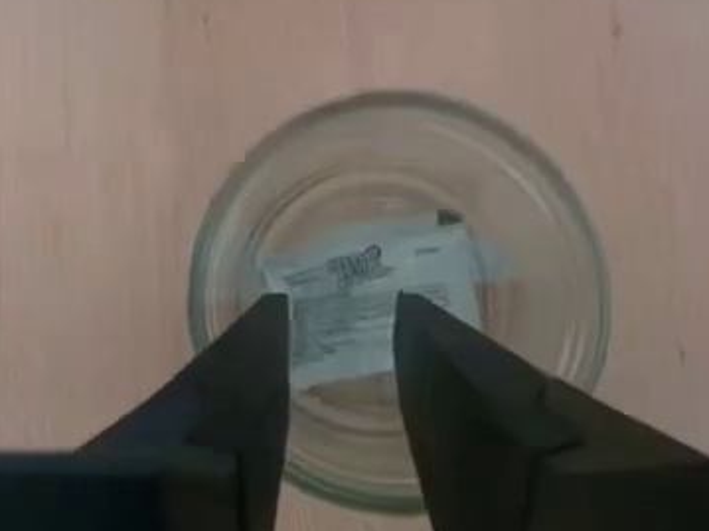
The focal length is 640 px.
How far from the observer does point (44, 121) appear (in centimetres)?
15.1

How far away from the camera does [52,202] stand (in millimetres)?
150

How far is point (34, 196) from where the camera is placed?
0.150m

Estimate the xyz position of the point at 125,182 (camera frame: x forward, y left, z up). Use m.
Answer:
(0.151, 0.056, 0.020)

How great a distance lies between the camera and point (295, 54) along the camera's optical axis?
15.6 cm

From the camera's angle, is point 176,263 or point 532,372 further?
point 176,263

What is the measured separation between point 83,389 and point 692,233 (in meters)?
0.146

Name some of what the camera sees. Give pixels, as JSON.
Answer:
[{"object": "small clear cup", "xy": [573, 275]}]

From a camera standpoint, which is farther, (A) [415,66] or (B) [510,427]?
(A) [415,66]

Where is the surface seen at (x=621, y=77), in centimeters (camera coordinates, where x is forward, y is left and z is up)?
(16.0, -6.3, 4.5)

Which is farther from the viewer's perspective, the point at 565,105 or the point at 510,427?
the point at 565,105

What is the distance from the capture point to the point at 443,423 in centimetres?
8.6

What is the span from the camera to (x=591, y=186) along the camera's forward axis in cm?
15.8

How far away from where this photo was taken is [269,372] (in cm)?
8.5

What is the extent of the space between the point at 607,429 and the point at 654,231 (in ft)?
0.331

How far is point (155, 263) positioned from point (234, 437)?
9.4 centimetres

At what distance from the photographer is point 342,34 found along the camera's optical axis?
6.20 inches
